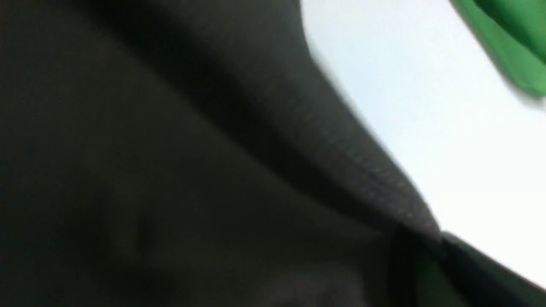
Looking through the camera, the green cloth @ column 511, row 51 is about 25.2 centimetres away.
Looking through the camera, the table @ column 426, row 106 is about 23.0 centimetres away.
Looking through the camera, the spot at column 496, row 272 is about 8.7 centimetres away.
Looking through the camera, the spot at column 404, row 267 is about 9.0 centimetres away.
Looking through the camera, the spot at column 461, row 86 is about 24.0 centimetres away.
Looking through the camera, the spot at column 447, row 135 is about 23.6 centimetres away.
